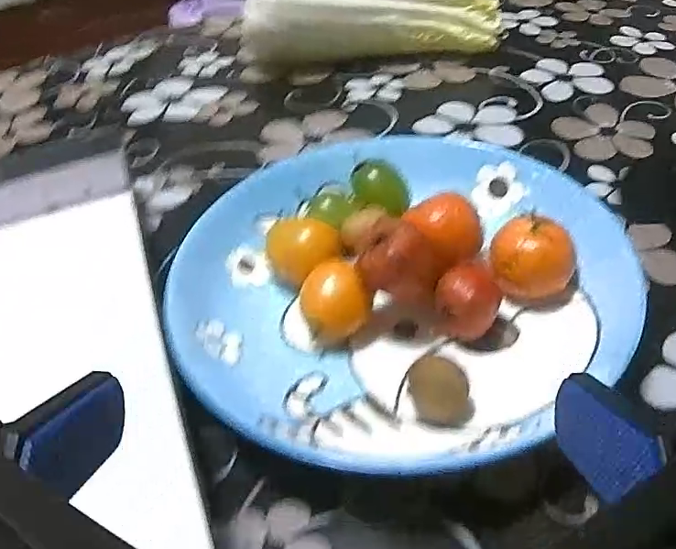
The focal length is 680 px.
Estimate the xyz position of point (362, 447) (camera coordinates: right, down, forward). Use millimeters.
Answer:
(9, 65, 250)

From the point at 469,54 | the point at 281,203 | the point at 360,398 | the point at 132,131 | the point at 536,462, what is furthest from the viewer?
the point at 469,54

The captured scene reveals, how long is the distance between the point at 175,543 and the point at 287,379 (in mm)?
83

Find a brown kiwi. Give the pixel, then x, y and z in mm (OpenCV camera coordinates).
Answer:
(437, 390), at (36, 43, 249)

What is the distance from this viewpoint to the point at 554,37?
0.541 m

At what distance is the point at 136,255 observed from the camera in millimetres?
353

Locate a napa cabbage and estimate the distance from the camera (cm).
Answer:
[371, 2], 47.7 cm

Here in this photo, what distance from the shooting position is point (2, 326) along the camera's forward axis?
0.317 m

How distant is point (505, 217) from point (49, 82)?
414mm

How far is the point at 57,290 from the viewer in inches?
13.14

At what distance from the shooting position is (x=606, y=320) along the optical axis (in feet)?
0.890

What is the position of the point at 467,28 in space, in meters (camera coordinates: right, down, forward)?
(0.100, -0.187, 0.495)

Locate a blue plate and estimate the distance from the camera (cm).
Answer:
[205, 324], 28.7 cm

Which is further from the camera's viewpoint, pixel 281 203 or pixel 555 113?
pixel 555 113

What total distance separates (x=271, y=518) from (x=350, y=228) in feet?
0.421

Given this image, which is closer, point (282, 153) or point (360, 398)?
point (360, 398)

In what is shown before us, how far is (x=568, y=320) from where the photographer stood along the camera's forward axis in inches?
11.35

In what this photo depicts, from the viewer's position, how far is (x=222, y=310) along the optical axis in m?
0.302

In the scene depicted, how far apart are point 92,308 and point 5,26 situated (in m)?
1.650

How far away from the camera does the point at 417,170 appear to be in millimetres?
358
